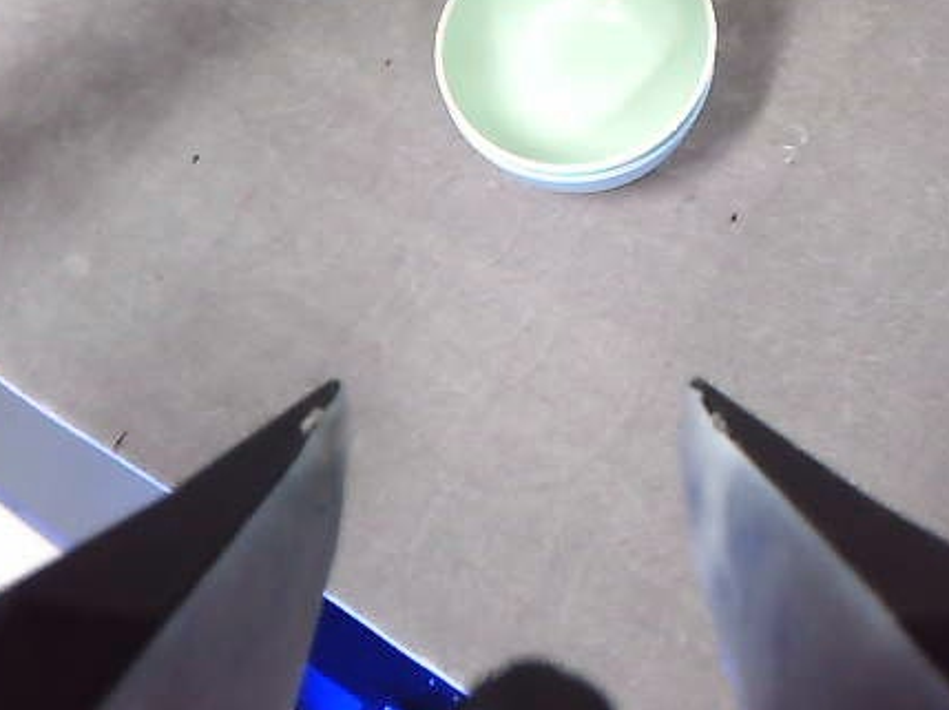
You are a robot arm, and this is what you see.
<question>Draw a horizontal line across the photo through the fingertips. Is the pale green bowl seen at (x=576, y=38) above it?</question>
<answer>Yes</answer>
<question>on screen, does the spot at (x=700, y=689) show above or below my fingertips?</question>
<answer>Below</answer>
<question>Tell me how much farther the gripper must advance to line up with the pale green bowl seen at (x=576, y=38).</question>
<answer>Approximately 0.428 meters</answer>
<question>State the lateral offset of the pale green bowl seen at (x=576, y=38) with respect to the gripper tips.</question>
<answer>0.033 meters to the right</answer>
